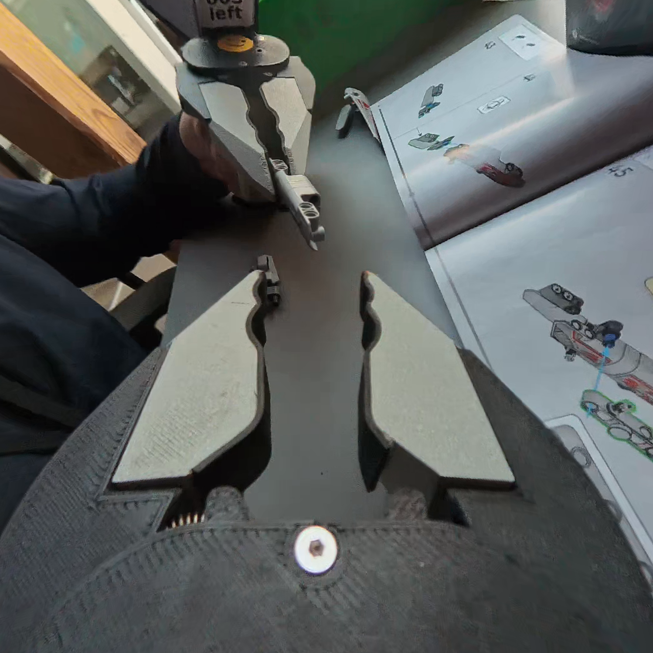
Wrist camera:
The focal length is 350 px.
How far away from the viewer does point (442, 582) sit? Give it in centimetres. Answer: Approximately 4.9cm
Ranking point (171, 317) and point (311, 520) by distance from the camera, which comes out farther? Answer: Point (171, 317)
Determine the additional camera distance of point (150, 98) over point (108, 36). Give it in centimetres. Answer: Approximately 53.0cm
